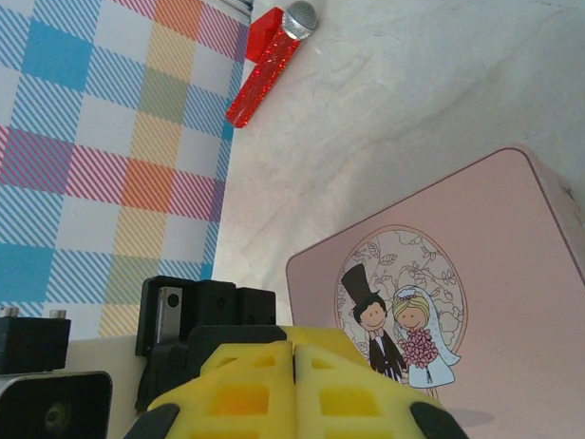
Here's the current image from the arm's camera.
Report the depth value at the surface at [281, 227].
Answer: The camera is 21.5 in from the surface at [281, 227].
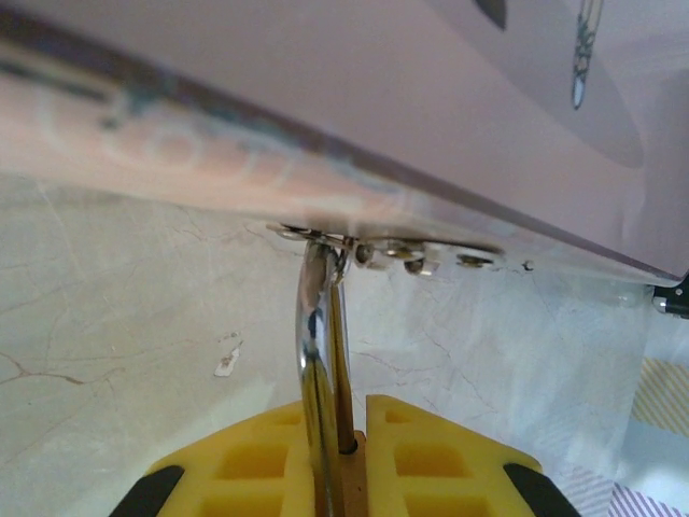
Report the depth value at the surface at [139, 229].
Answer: The camera is 3.9 in from the surface at [139, 229].
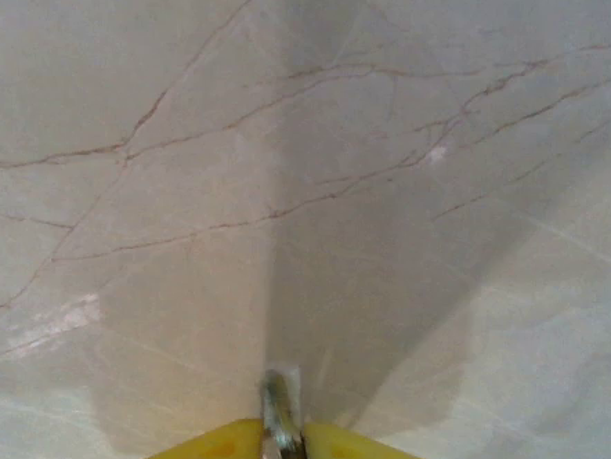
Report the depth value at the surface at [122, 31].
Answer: The camera is 2.6 in from the surface at [122, 31].
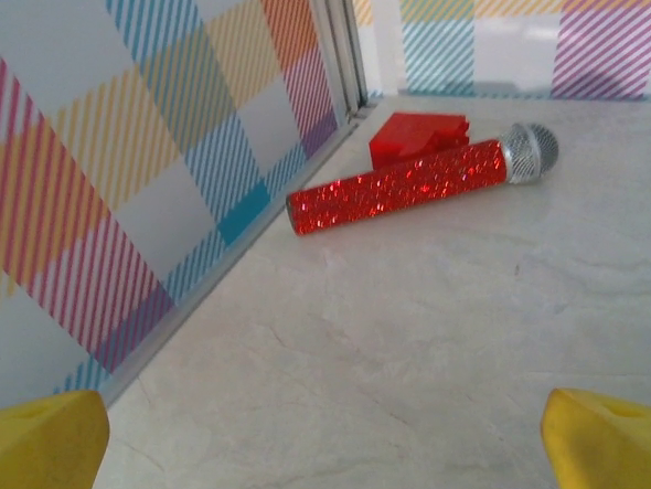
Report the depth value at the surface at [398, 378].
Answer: The camera is 10.7 in from the surface at [398, 378].
